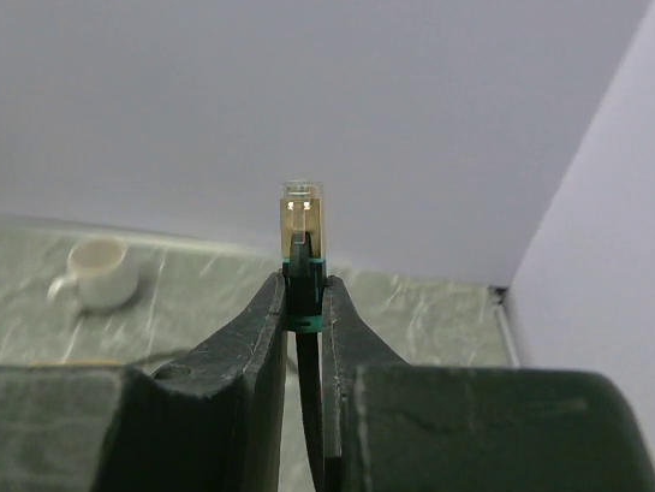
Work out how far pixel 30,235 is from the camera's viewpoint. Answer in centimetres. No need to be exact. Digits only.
82

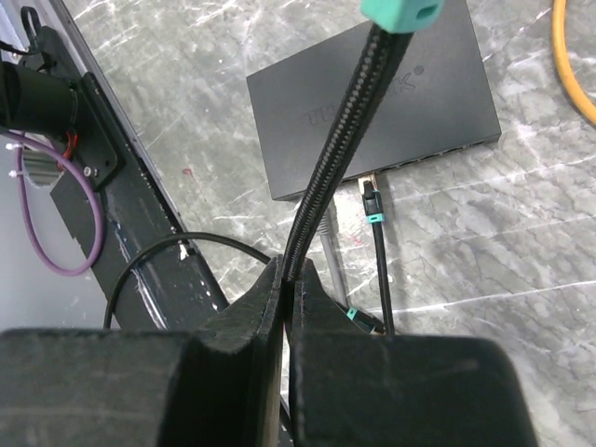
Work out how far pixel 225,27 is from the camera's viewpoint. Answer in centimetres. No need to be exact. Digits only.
32

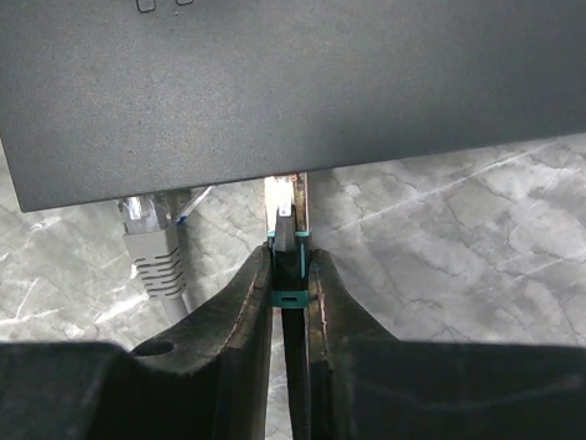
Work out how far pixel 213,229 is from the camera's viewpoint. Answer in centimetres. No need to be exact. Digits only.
16

